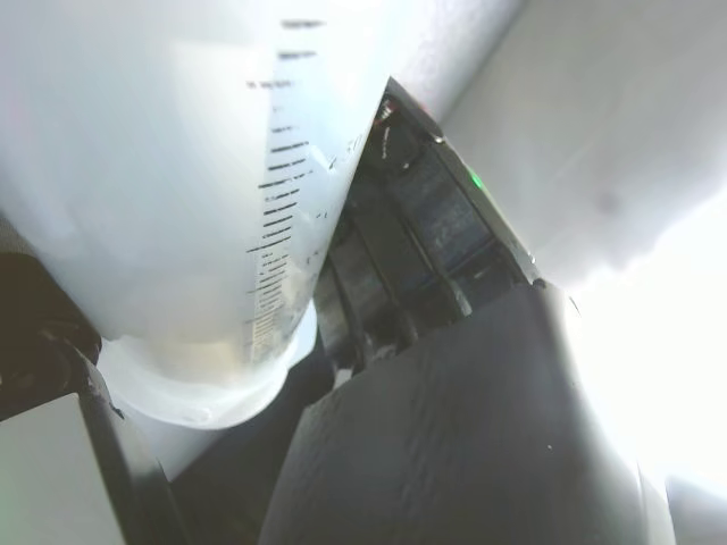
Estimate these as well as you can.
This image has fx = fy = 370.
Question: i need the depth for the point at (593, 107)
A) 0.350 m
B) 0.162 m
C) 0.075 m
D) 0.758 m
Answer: A) 0.350 m

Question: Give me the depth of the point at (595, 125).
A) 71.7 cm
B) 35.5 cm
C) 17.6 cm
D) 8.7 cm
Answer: B) 35.5 cm

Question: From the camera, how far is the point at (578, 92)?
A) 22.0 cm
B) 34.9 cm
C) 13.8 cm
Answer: B) 34.9 cm

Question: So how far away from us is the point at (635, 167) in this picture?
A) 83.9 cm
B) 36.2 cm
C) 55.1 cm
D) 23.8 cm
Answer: B) 36.2 cm

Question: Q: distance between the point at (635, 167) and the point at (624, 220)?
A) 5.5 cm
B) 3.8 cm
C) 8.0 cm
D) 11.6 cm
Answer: A) 5.5 cm

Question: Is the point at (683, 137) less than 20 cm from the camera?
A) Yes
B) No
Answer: B) No

